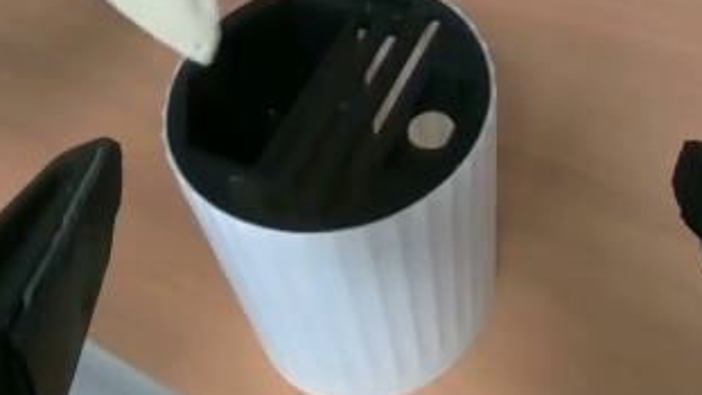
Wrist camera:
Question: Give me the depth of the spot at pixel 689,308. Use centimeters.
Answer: roughly 46.4 cm

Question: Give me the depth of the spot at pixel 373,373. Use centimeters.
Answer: roughly 41.6 cm

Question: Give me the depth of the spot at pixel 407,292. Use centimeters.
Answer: roughly 35.0 cm

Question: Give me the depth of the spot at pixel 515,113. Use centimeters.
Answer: roughly 56.5 cm

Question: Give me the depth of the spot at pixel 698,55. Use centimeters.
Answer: roughly 57.3 cm

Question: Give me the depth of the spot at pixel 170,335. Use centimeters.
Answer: roughly 50.0 cm

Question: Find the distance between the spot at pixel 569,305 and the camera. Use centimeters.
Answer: roughly 47.5 cm

